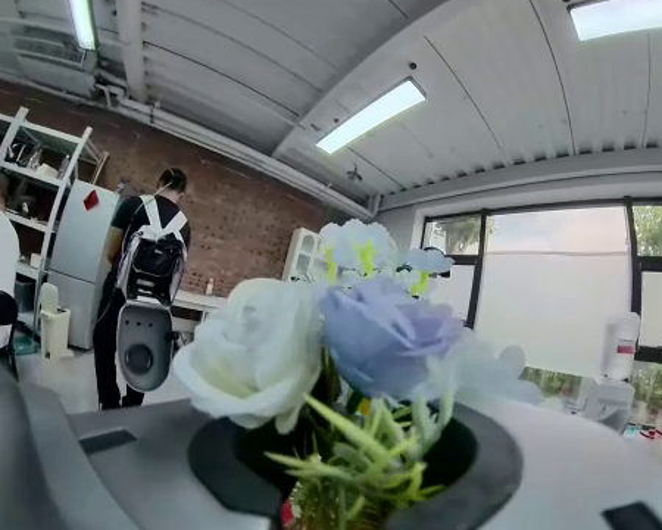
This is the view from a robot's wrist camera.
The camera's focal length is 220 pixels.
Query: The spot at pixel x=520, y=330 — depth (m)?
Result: 1.9
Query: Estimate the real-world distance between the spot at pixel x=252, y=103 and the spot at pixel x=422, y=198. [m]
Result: 2.5
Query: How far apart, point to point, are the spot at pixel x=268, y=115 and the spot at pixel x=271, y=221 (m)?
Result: 1.4
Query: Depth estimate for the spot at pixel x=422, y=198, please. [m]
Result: 3.0
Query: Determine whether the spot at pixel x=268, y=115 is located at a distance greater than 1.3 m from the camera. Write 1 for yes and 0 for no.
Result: 1
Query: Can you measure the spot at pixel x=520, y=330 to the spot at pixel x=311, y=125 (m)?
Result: 3.3
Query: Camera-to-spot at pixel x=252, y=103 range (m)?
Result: 2.2
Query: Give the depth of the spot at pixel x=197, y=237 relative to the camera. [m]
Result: 2.7
